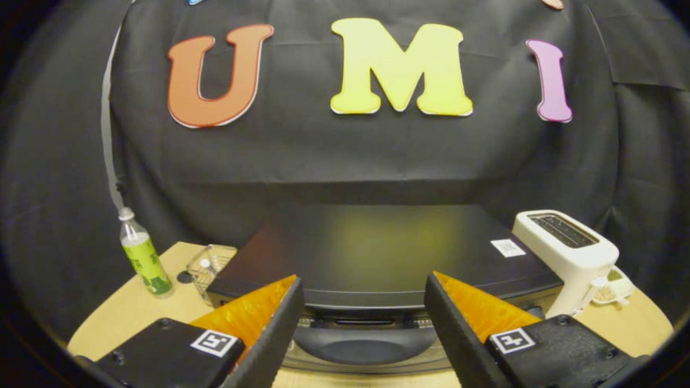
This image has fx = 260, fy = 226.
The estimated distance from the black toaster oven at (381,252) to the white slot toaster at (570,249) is 27.2 centimetres.
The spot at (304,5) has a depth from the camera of 48.6 centimetres.
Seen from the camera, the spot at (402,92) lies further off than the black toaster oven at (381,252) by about 28.4 centimetres.
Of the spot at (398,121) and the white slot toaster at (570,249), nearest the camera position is the white slot toaster at (570,249).
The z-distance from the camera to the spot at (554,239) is 27.3 centimetres.
